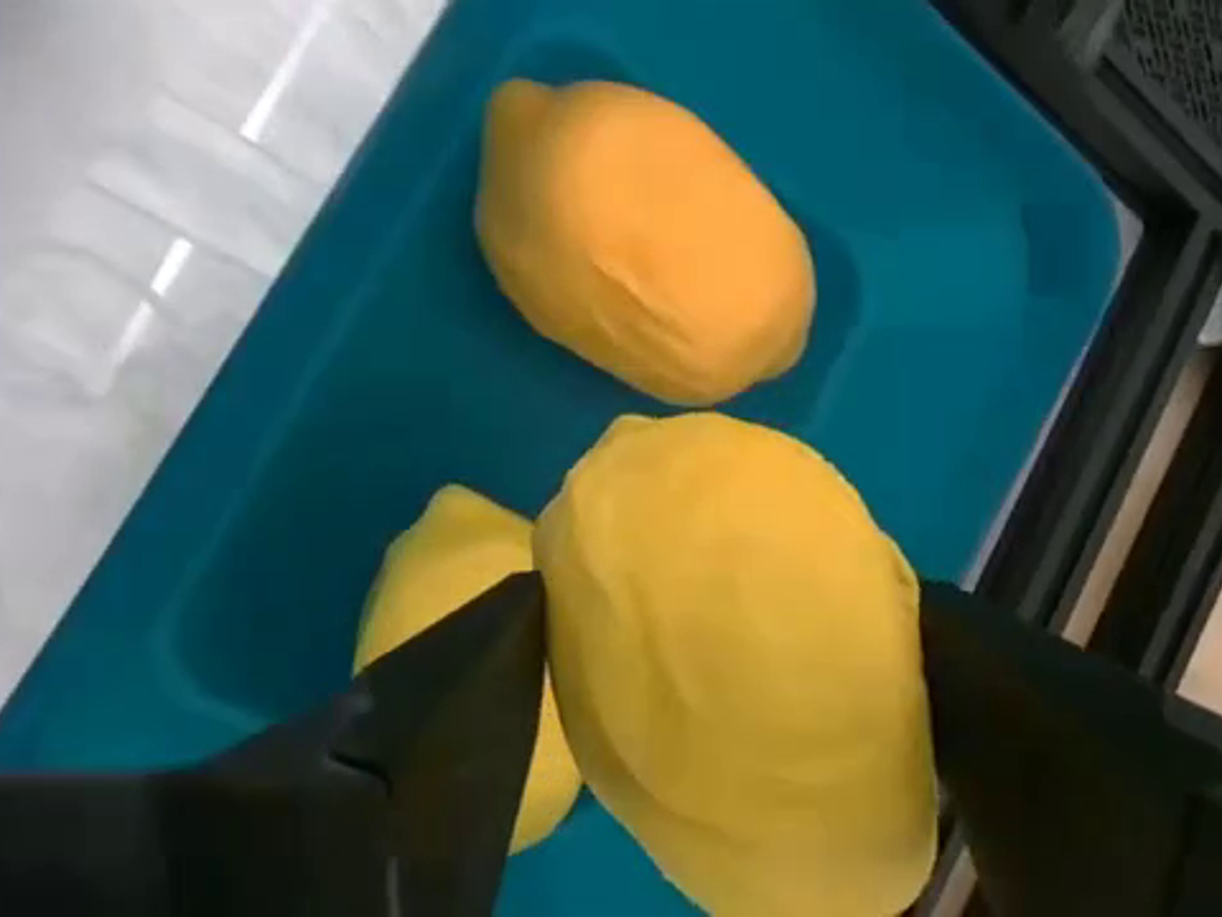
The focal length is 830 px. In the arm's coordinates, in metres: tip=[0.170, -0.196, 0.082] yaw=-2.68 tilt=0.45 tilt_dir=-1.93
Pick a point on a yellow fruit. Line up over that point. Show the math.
Yellow fruit: pixel (729, 648)
Where the gripper would land: (736, 605)
Error right in the picture: about -0.010 m
Error up in the picture: about 0.000 m
Picture right, in the arm's axes = (cos(yaw), sin(yaw)) = (cos(-2.68), sin(-2.68)) = (-0.895, -0.445)
Picture up, in the arm's axes = (-sin(yaw), cos(yaw)) = (0.445, -0.895)
Move = error right * picture right + error up * picture up = -0.010 * (-0.895, -0.445) + 0.000 * (0.445, -0.895) = (0.009, 0.004) m
Goal = tip + move = (0.170, -0.196) + (0.009, 0.004) = (0.179, -0.192) m
Length of the move = sqrt(0.009^2 + 0.004^2) = 0.010 m
Lined up before moving (within 0.02 m)? 0.010 < 0.02, so yes
